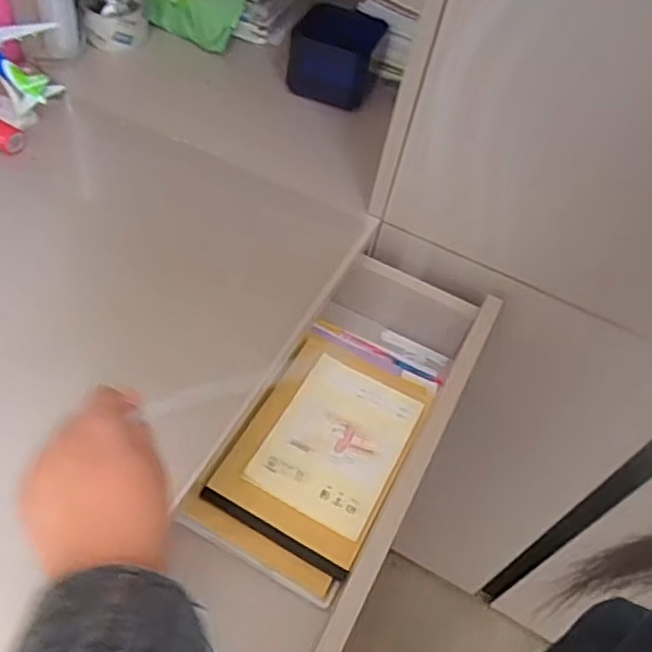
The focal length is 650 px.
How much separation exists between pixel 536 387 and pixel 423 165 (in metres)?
0.39

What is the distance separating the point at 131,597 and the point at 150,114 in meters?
0.68

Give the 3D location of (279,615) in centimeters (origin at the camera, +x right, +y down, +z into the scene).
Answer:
(-4.3, 26.1, 57.6)

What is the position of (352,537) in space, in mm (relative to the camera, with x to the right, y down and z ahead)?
(23, 195, 594)

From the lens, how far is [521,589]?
117.6 cm

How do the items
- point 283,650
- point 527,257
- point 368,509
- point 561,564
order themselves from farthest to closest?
point 561,564
point 527,257
point 368,509
point 283,650

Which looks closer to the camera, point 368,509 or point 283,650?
point 283,650

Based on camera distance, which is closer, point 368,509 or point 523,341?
point 368,509

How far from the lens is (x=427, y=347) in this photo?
0.78 meters

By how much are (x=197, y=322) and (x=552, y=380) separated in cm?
47.7

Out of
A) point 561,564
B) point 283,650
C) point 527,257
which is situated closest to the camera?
point 283,650

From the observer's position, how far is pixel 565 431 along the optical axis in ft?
3.02

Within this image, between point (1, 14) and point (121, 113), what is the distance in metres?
0.18

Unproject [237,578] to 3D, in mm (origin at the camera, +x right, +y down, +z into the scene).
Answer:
(-82, 235, 590)

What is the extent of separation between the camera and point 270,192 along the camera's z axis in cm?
78.4

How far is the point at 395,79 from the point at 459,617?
0.94 metres

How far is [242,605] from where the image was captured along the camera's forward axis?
1.892 ft

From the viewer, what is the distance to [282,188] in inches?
30.21

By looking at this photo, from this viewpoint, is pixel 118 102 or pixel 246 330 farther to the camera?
pixel 246 330

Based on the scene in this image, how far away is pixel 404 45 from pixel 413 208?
323 millimetres

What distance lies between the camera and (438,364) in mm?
774

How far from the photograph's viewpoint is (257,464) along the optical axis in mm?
626

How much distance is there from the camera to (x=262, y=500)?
1.988 ft
